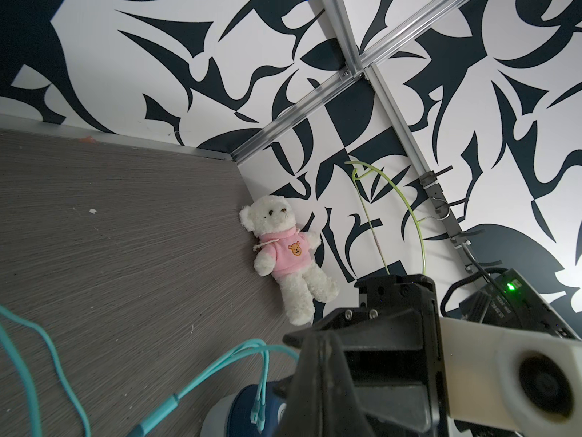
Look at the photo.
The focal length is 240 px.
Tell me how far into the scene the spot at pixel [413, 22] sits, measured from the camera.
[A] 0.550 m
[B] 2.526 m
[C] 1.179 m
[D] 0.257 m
A
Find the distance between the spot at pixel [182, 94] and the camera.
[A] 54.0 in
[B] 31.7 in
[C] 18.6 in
C
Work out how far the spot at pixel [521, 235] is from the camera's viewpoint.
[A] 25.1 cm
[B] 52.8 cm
B
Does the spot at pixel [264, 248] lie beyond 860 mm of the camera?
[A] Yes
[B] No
B
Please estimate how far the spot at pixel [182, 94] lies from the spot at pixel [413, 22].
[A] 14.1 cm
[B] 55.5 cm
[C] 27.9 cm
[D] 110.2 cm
B
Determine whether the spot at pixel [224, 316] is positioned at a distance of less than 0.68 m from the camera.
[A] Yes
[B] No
A
